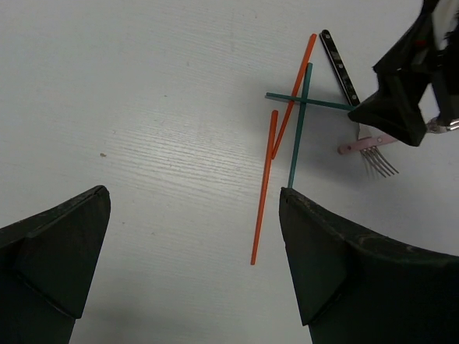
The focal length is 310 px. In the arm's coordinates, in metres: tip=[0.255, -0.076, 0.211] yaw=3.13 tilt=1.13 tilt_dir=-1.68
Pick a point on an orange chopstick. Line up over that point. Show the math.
Orange chopstick: at (314, 36)
Going straight down, the gripper lands at: (164, 216)
Error right in the picture ≈ 0.193 m
Error up in the picture ≈ 0.244 m
Picture right, in the arm's axes = (cos(yaw), sin(yaw)) = (cos(3.13), sin(3.13)) = (-1.000, 0.012)
Picture up, in the arm's axes = (-sin(yaw), cos(yaw)) = (-0.012, -1.000)
Move = error right × picture right + error up × picture up = 0.193 × (-1.000, 0.012) + 0.244 × (-0.012, -1.000) = (-0.196, -0.242) m
Goal = tip + move = (0.255, -0.076) + (-0.196, -0.242) = (0.059, -0.318) m
Distance to move = √((-0.196)² + (-0.242)²) = 0.311 m
Lined up already (within 0.02 m)? 0.311 ≥ 0.02, so no
